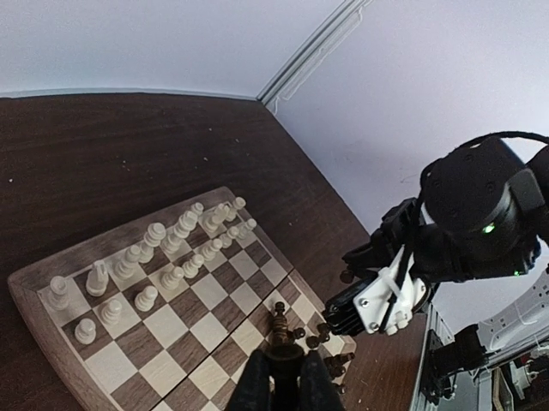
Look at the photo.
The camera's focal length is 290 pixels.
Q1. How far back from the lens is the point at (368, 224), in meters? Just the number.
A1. 0.73

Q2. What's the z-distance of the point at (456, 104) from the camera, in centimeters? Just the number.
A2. 56

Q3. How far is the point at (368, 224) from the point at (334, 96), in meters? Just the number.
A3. 0.35

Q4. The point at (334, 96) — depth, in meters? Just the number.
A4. 0.70

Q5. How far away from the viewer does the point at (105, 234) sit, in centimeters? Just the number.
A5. 23

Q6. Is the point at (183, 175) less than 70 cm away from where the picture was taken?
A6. Yes

